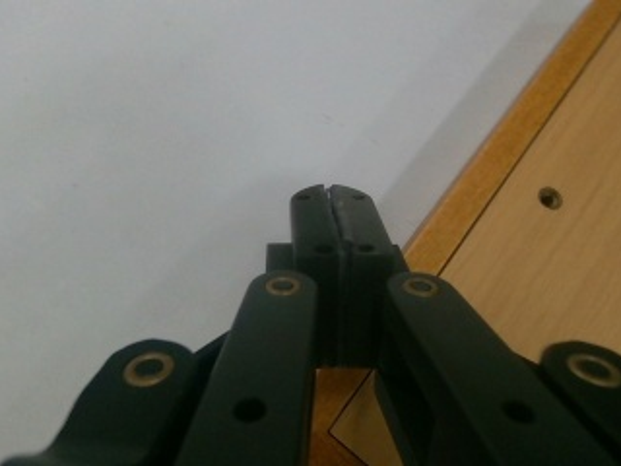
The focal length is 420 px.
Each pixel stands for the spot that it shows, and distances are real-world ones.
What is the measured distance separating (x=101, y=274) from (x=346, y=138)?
8.2cm

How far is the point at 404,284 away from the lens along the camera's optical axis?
0.079 metres

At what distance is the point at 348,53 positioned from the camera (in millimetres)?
143

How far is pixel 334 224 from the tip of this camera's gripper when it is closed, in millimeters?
14

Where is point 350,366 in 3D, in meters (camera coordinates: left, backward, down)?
(-0.008, -0.087, 0.027)

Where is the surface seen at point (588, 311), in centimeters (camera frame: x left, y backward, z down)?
(-7.1, -10.8, 2.0)

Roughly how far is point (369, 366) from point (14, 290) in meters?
0.096

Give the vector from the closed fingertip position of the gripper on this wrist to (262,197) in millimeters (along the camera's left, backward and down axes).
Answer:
(16, -17, -6)

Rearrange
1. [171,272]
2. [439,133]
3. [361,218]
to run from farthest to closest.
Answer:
[439,133]
[171,272]
[361,218]

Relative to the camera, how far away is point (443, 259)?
10.7 cm

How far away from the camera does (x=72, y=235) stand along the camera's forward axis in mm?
116

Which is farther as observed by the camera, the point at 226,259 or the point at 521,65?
the point at 521,65

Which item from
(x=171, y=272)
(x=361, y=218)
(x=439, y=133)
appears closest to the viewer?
(x=361, y=218)

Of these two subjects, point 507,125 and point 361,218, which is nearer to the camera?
point 361,218

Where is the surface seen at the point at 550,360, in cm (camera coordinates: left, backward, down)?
(-3.5, -6.3, 1.9)

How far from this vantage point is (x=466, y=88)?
0.143 metres

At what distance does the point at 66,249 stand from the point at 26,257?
0.011 meters

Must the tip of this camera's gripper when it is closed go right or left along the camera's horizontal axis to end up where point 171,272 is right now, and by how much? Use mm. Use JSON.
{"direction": "left", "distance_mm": 40}

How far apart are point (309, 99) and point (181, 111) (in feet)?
0.134

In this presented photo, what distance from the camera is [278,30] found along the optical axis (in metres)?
0.144

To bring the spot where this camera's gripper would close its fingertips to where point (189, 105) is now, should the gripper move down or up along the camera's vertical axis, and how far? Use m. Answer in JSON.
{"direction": "up", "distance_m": 0.036}

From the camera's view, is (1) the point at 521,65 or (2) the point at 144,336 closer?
(2) the point at 144,336

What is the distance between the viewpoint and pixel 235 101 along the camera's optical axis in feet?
0.440

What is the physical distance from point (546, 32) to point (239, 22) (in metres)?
0.109

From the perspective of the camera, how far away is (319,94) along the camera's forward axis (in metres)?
0.137

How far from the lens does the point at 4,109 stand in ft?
0.417
